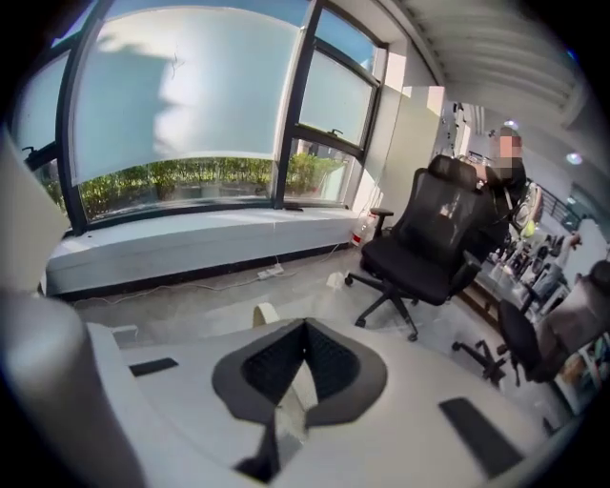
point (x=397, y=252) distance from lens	763mm
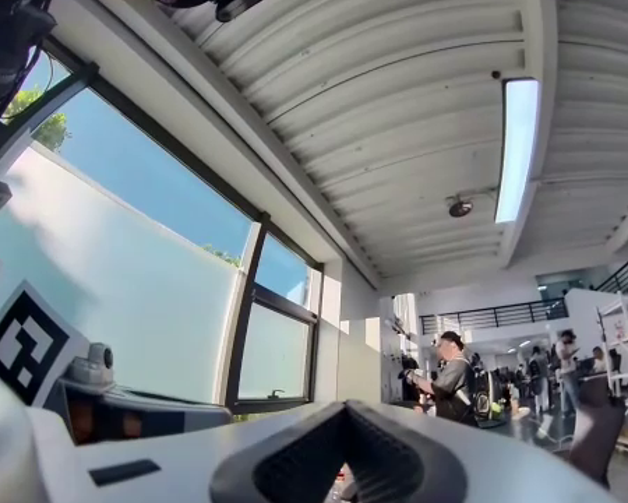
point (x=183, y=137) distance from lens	1280mm
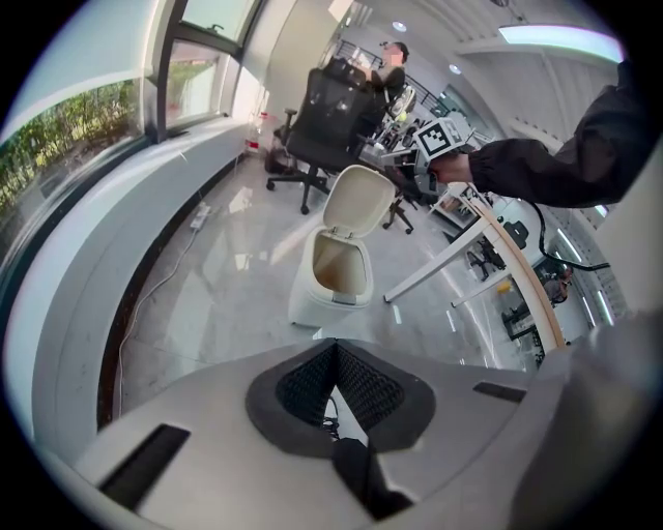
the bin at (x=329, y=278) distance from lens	740mm
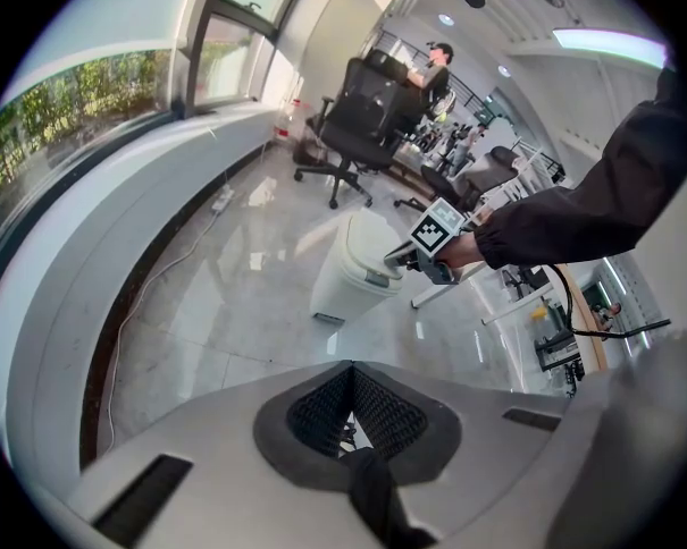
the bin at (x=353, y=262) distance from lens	414mm
